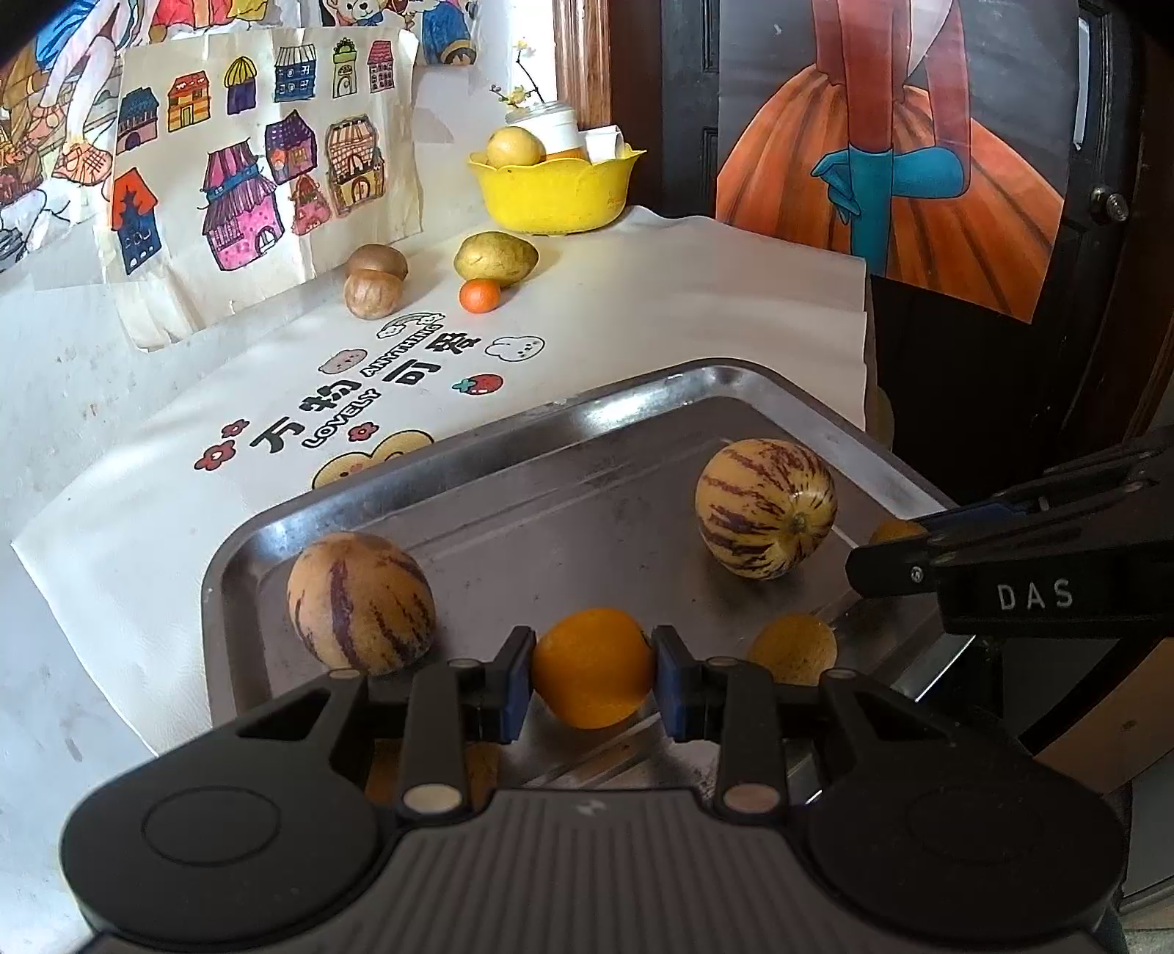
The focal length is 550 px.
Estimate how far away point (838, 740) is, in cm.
7.5
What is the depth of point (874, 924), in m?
0.037
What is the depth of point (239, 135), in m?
0.303
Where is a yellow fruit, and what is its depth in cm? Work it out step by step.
Pixel: (593, 667)
Endpoints: (541, 695), (647, 642)
Span in the image = √((647 - 541)² + (695 - 642)²) = 119 px
Physical span ≈ 3.1 cm
Depth = focal length × physical span / span in the image = 550 × 3.1 / 119 = 14.3 cm
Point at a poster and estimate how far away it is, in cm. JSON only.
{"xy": [899, 133], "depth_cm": 59.7}
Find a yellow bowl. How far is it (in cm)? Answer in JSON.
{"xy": [556, 197], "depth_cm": 52.6}
